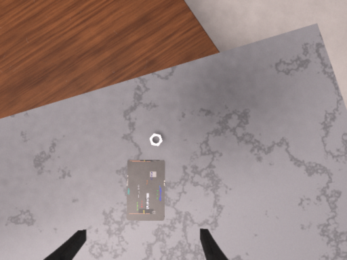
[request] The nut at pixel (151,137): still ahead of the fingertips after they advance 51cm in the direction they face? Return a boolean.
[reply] false
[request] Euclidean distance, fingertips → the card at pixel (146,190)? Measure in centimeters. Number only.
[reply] 21
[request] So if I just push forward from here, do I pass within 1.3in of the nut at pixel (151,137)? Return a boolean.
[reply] false
